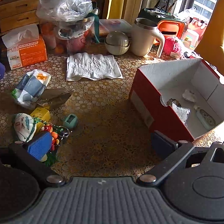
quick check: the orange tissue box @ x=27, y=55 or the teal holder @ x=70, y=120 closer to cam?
Pretty sure it's the teal holder.
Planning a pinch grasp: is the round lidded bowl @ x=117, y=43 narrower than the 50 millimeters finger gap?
Nope
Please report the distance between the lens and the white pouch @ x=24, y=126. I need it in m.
Close to 0.265 meters.
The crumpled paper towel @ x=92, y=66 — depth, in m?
0.515 meters.
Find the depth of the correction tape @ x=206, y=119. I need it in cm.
Roughly 39.1 centimeters from the viewpoint.
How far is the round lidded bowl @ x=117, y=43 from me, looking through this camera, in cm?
52.8 centimeters, roughly.
